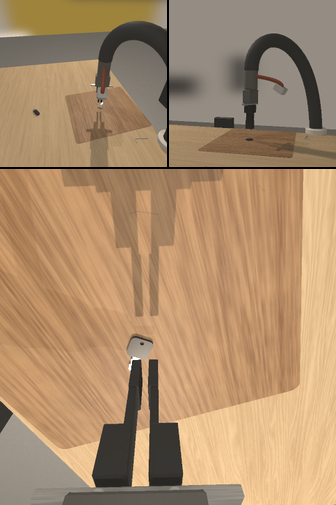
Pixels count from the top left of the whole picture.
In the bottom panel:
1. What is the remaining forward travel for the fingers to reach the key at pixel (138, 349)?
The forward distance from the fingertips along the approach axis to the key at pixel (138, 349) is 41 mm.
